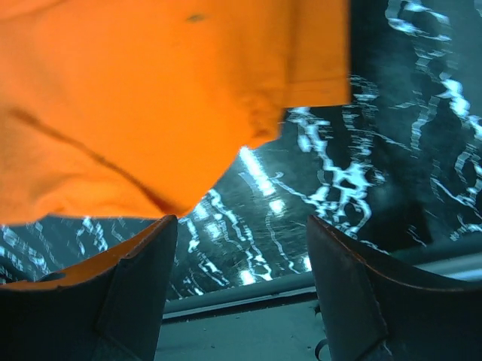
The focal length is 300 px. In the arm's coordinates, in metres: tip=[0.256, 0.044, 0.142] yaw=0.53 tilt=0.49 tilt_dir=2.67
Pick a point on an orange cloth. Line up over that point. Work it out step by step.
Orange cloth: pixel (132, 99)
Spot straight below the gripper: (282, 141)
Offset right in the image ≈ -0.140 m
Offset up in the image ≈ 0.031 m
Image right, in the arm's axes = (cos(yaw), sin(yaw)) = (cos(0.53), sin(0.53)) = (0.863, 0.506)
Image up, in the arm's axes = (-sin(yaw), cos(yaw)) = (-0.506, 0.863)
Move = offset right × image right + offset up × image up = -0.140 × (0.863, 0.506) + 0.031 × (-0.506, 0.863) = (-0.137, -0.044) m
Target = tip + move = (0.256, 0.044) + (-0.137, -0.044) = (0.119, 0.000) m
Length of the move = √((-0.137)² + (-0.044)²) = 0.144 m
Already lined up (within 0.02 m)? 0.144 ≥ 0.02, so no
